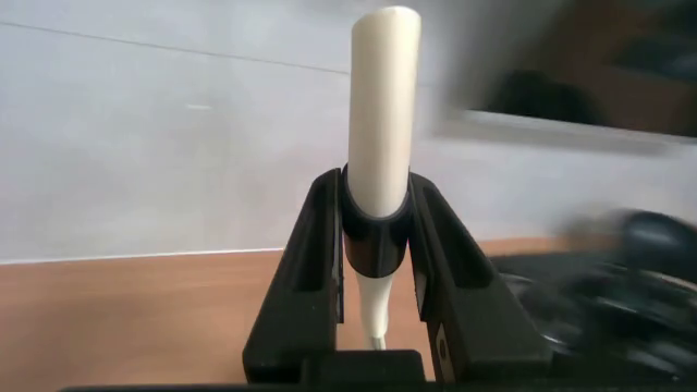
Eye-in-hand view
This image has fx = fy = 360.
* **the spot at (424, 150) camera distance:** 81.4 centimeters.
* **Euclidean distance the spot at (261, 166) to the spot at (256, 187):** 5.2 centimeters.
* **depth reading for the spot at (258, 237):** 78.9 centimeters.
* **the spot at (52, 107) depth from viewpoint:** 51.2 centimeters.
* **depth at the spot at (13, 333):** 47.7 centimeters.
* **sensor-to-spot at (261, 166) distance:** 69.0 centimeters.
